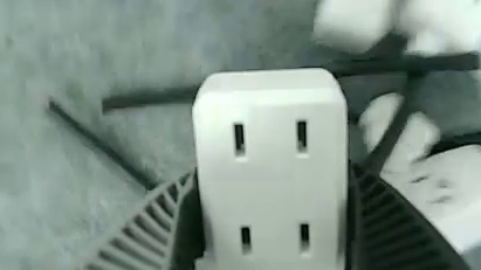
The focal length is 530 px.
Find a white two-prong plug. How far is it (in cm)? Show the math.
Pixel: (269, 129)
Edges: (201, 200), (345, 193)
Size in pixels = √((345 − 201)² + (200 − 193)²) = 144 px
Actual size ≈ 2.9 cm
Depth = focal length × actual size / size in pixels = 530 × 2.9 / 144 = 10.7 cm
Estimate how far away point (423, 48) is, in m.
0.182
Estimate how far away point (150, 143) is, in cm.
18.1
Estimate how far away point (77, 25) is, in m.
0.176
